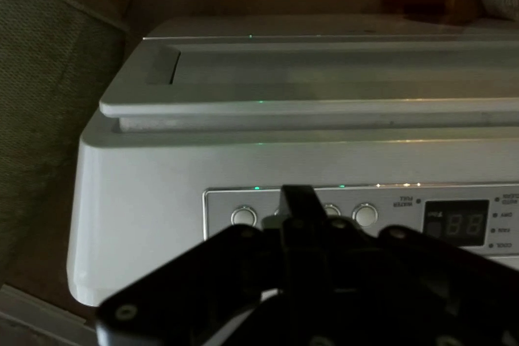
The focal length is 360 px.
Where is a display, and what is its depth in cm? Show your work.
Pixel: (456, 222)
Edges: (423, 219), (486, 224)
Size in the image = √((486 - 423)² + (224 - 219)²) = 63 px
Physical size ≈ 3.9 cm
Depth = focal length · physical size / size in the image = 360 · 3.9 / 63 = 22.3 cm
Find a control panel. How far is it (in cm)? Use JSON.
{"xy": [388, 208], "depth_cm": 21.1}
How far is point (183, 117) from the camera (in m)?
0.211
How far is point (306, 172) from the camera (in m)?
0.205
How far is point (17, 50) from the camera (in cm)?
30.3
